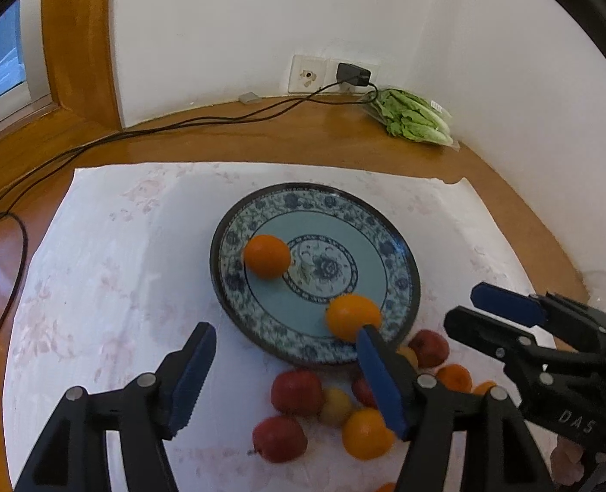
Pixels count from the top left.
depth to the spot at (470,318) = 116 mm
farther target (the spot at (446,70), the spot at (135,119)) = The spot at (446,70)
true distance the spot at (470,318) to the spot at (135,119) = 491 mm
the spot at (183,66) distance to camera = 324 mm
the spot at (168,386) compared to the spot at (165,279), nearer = The spot at (168,386)
